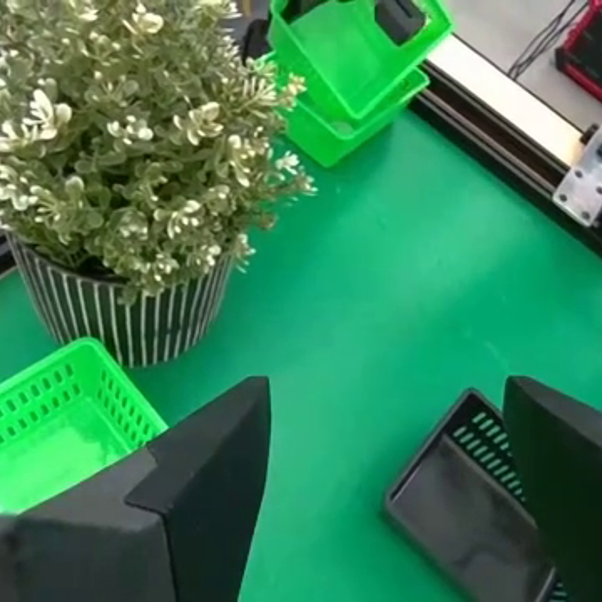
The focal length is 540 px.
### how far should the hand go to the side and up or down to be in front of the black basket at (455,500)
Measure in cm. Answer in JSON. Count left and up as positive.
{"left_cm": -7.4, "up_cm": -21.1}

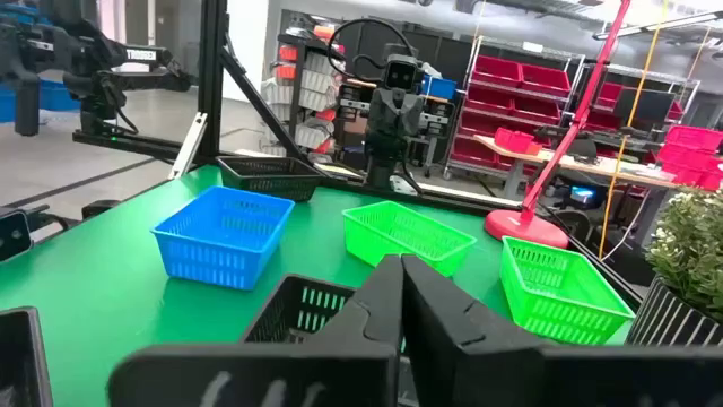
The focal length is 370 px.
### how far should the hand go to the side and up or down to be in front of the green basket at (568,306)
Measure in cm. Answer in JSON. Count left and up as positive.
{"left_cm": -19.9, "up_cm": -17.2}

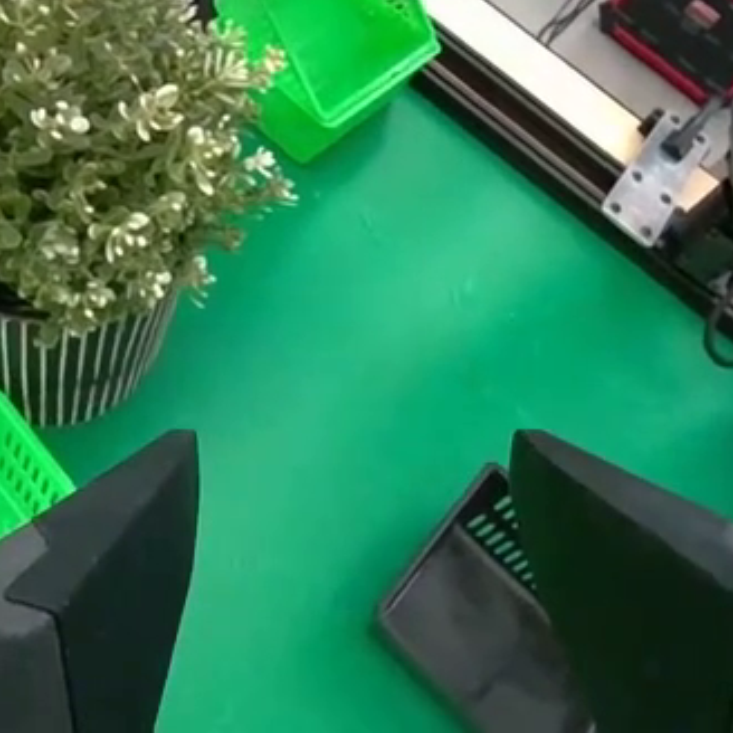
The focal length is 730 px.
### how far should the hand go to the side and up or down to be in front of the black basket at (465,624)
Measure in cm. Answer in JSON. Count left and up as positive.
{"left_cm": -8.4, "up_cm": -22.1}

